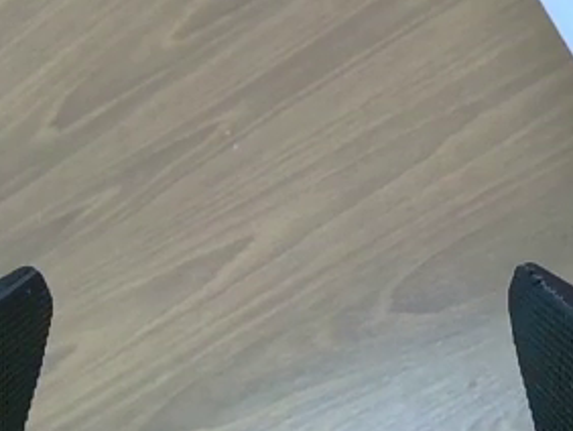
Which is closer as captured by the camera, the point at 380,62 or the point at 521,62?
the point at 521,62

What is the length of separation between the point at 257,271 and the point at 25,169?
0.20 metres

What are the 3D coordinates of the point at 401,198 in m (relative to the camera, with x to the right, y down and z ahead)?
(0.055, -0.008, 0.380)

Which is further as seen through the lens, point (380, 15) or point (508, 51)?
point (380, 15)

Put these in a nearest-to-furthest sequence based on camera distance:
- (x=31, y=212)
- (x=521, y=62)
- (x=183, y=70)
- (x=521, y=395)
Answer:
(x=521, y=395)
(x=521, y=62)
(x=183, y=70)
(x=31, y=212)

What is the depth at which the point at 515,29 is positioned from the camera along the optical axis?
367 mm

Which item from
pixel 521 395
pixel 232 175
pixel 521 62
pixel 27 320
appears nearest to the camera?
pixel 27 320

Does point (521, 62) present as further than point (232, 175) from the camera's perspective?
No

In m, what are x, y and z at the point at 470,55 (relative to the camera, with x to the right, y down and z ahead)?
(0.088, -0.076, 0.376)

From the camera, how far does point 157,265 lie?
45.1 cm

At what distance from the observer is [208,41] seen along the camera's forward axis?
0.47 m

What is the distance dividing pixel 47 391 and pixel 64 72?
0.21m

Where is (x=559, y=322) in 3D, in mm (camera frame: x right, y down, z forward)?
(42, 16, 121)

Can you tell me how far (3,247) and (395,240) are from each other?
0.28m

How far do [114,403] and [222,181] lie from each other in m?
0.14

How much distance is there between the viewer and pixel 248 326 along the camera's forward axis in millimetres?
410

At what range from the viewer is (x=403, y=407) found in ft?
1.17

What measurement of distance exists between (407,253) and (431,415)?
74 millimetres

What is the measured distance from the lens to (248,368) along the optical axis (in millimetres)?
404

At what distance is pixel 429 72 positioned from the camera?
386 mm

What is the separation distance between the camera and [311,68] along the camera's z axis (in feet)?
1.39

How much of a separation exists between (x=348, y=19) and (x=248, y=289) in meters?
0.15

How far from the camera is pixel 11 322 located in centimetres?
13.3
